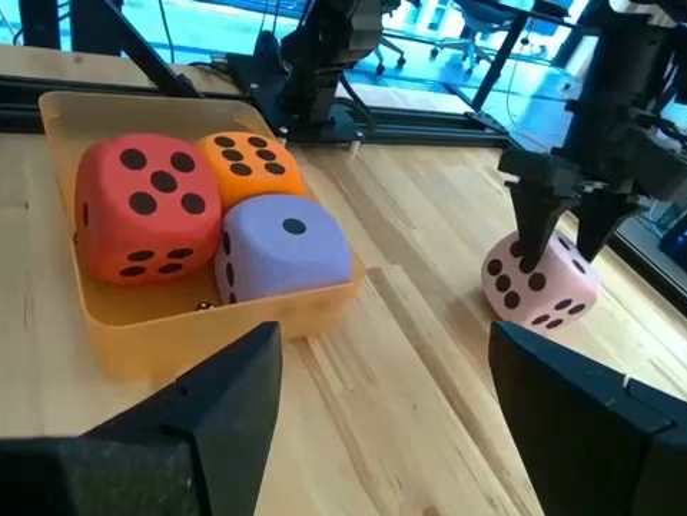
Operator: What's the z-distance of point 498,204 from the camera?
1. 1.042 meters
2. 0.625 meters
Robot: 2
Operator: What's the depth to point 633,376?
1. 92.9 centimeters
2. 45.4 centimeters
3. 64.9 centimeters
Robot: 2
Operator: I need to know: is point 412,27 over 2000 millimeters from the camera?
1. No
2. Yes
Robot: 2
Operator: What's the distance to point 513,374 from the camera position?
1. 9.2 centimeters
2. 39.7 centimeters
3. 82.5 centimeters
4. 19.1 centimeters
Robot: 1
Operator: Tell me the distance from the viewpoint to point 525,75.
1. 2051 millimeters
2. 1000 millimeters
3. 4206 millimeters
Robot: 3
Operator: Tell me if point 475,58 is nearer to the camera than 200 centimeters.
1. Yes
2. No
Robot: 2
